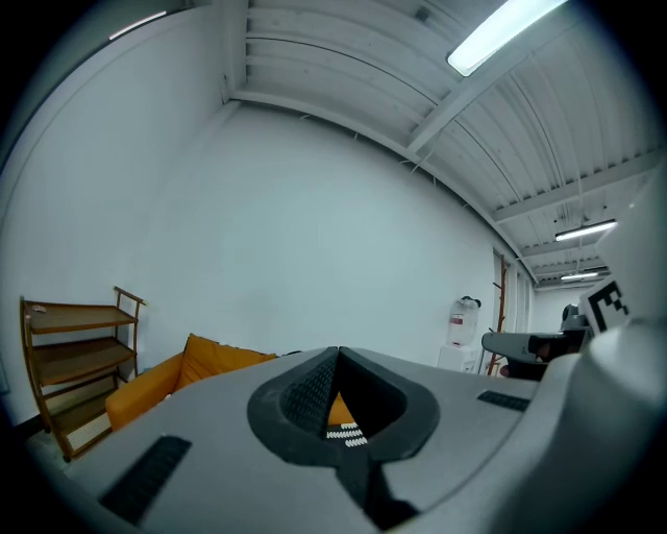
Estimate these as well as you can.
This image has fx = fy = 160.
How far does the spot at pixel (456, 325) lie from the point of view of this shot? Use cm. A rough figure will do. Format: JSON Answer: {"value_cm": 129}
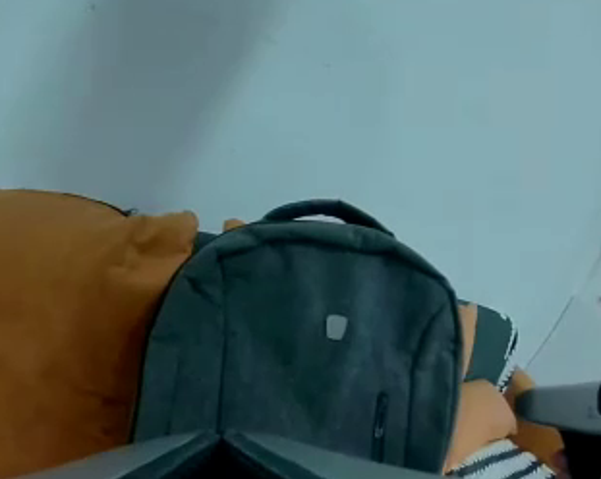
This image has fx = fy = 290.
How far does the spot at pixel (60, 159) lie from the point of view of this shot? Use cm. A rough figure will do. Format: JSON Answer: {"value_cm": 30}
